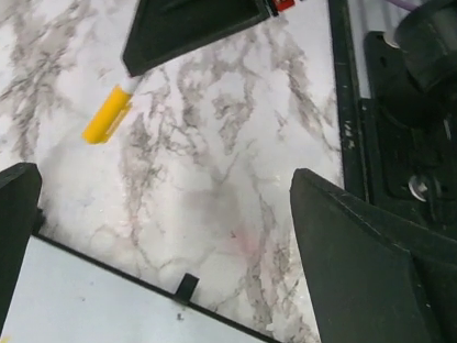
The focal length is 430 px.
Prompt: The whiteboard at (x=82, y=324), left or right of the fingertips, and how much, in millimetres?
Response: left: 63 millimetres

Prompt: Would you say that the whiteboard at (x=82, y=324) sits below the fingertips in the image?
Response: yes

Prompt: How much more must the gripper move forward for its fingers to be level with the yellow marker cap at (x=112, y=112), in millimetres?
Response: 82 millimetres

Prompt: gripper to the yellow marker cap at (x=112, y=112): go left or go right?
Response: left

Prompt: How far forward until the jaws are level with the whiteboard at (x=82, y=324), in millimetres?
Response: 8 millimetres

